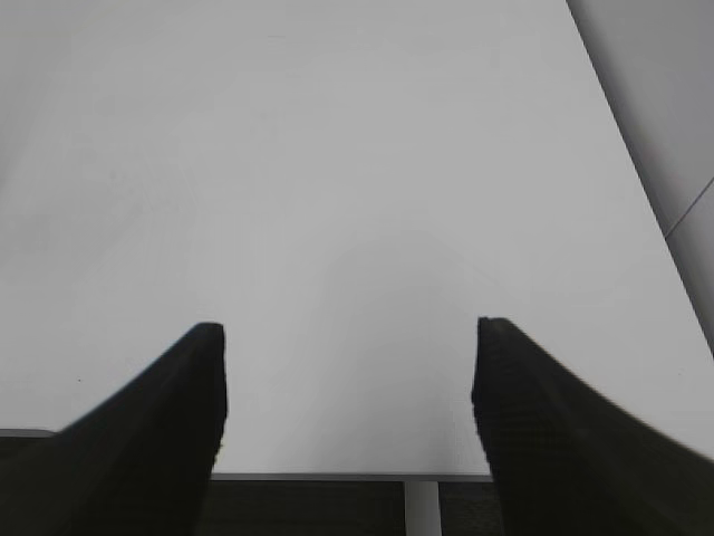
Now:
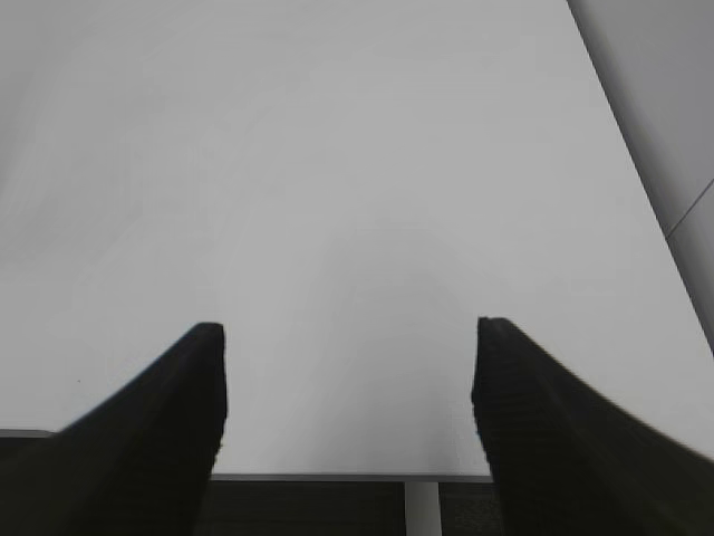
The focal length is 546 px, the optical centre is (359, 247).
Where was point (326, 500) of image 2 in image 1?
[326, 500]
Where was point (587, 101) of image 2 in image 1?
[587, 101]
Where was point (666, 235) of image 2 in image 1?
[666, 235]
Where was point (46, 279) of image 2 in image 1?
[47, 280]
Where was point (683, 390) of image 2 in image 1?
[682, 390]
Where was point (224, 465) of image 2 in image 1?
[225, 464]
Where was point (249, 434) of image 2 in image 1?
[250, 435]
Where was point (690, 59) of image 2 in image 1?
[689, 60]
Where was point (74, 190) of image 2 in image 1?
[75, 191]
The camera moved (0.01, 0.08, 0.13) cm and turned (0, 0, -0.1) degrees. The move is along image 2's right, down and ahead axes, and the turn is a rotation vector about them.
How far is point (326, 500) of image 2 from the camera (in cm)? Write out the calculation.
Same point in image 1: (326, 500)
Lens distortion: small
With the camera's turn undone = (326, 500) rotated by (0, 0, 0.1) degrees = (326, 500)
Shift in x = 326 - 326 = 0 px, too small to triangulate
Estimated depth: about 119.4 cm
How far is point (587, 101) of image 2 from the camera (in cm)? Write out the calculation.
Same point in image 1: (587, 101)
Lens distortion: small
With the camera's turn undone = (587, 101) rotated by (0, 0, 0.1) degrees = (587, 101)
Shift in x = 587 - 587 = 0 px, too small to triangulate
Estimated depth: about 54.6 cm
